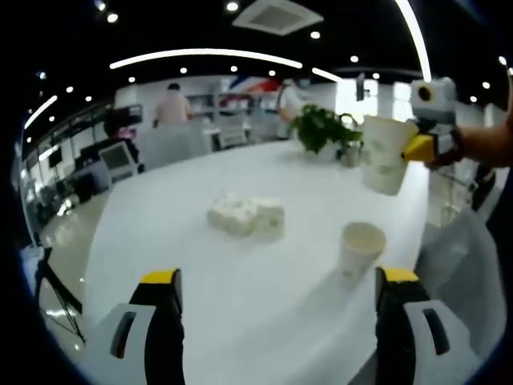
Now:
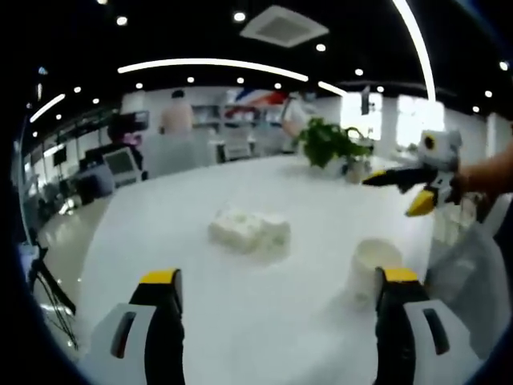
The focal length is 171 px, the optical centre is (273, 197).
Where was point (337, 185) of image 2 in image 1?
[332, 170]
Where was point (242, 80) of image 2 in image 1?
[236, 68]
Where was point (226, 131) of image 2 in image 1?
[221, 119]
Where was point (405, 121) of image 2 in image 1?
[402, 107]
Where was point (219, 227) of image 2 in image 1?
[217, 213]
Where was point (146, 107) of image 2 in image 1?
[139, 101]
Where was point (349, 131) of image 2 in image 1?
[343, 117]
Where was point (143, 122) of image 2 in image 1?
[138, 115]
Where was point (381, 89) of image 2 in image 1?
[377, 76]
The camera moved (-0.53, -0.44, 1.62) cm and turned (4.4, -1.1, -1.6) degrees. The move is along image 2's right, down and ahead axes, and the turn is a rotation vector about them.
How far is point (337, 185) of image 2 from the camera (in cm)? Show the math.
Match in image 1: (332, 170)
Lens distortion: small
With the camera's turn undone = (332, 170) rotated by (-4.4, 1.1, 1.6) degrees = (336, 185)
Disparity in x = 336 − 337 = -1 px, too small to triangulate
Depth by eye ≈ 74.1 cm
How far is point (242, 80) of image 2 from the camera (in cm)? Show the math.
Match in image 1: (236, 68)
Lens distortion: too large to triangulate
Depth by eye ≈ 475.1 cm
